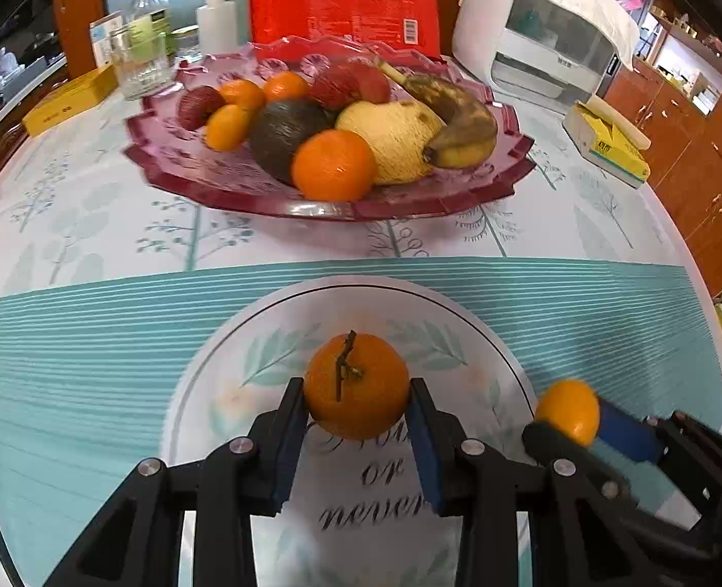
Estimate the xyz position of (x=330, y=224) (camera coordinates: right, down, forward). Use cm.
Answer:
(-1.9, -4.5, 20.0)

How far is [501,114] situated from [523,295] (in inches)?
5.54

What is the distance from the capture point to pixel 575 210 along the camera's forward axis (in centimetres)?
25.9

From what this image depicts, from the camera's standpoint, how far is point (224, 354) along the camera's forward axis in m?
0.15

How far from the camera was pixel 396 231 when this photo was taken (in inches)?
8.01

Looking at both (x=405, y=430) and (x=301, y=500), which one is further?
(x=405, y=430)

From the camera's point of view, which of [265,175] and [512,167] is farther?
[265,175]

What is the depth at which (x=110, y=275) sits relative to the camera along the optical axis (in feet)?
0.52

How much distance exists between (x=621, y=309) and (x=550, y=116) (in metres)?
0.38

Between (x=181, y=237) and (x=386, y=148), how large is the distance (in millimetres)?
141

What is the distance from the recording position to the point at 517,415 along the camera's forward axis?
0.15 meters

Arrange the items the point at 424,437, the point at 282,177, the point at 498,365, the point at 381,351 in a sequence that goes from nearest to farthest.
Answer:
the point at 424,437 → the point at 381,351 → the point at 498,365 → the point at 282,177

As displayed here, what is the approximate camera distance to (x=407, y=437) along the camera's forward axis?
0.14 meters

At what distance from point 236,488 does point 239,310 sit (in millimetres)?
114

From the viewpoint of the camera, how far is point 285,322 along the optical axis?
162 mm

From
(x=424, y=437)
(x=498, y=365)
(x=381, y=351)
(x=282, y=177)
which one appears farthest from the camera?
(x=282, y=177)

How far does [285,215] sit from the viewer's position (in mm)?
111

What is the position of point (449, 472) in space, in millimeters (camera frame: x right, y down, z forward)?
(24, 47, 71)

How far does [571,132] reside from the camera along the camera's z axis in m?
0.36

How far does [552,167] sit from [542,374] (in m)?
0.26

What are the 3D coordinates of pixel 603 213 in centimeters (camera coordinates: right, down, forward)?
(27.7, -9.5, 27.2)

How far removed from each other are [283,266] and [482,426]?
0.14m
